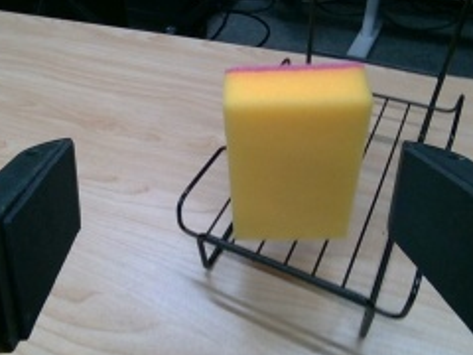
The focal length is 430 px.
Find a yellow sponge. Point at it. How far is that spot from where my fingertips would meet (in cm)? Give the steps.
Where the fingertips would meet: at (232, 174), depth: about 11.2 cm
Yellow sponge: at (296, 105), depth: about 19.9 cm
Forward = object depth - fingertip depth = 19.9 - 11.2 = 8.7 cm
Right of the fingertips: about 3.7 cm
Down from the fingertips: about -2.7 cm
Straight-line distance = sqrt(forward^2 + right^2 + down^2) = sqrt(8.7^2 + 3.7^2 + (-2.7)^2) = 9.8 cm
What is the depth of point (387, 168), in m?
0.35
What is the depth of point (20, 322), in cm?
7.0
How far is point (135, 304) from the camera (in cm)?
28.8
